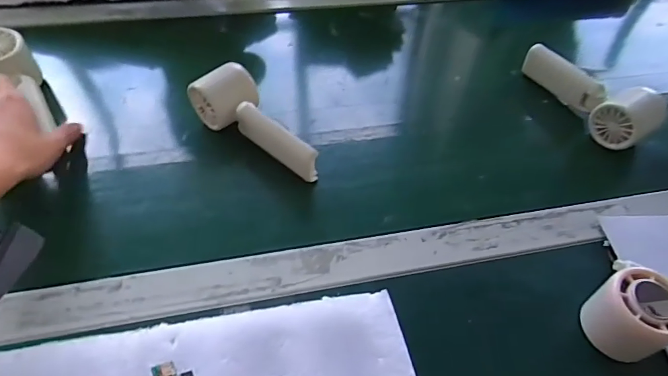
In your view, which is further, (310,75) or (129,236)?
(310,75)

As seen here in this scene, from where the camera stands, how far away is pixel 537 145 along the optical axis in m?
0.567

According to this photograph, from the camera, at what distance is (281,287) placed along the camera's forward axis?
36.7cm

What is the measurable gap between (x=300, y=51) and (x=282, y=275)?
2.103 feet

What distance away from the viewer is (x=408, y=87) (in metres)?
0.820

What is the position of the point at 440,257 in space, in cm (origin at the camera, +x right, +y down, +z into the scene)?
(9.5, 6.2, 39.3)

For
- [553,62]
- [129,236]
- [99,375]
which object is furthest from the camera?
[553,62]

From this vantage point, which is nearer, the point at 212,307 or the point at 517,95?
the point at 212,307

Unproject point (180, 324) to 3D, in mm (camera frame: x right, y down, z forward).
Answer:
(-109, 96, 316)

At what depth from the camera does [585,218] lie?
42.9 cm

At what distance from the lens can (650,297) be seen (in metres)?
0.317

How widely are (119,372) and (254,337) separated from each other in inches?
3.50

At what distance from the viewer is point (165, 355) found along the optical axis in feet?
0.990

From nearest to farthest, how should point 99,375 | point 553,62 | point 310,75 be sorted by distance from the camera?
point 99,375, point 553,62, point 310,75

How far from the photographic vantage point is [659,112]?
1.493ft

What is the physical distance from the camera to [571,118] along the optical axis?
547mm

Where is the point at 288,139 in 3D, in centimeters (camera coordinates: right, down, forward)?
(-4.3, -4.7, 42.5)

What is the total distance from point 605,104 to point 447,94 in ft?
0.962

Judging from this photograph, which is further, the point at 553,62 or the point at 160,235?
the point at 553,62

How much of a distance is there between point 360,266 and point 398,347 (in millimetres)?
86

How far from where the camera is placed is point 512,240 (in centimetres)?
40.4

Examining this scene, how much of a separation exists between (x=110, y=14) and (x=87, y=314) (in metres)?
0.463

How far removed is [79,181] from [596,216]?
1.730 ft
